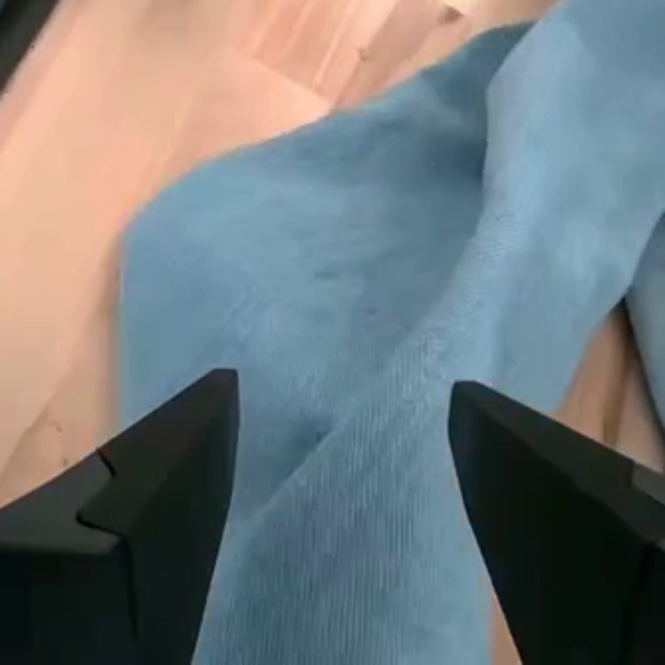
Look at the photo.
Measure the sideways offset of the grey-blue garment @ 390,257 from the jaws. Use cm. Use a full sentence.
To line the gripper up with the grey-blue garment @ 390,257, it needs to move 2.3 cm right.

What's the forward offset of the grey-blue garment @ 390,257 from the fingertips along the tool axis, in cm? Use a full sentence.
Counting only the direction the gripper points, the grey-blue garment @ 390,257 is ahead of the jaw tips by 11.3 cm.

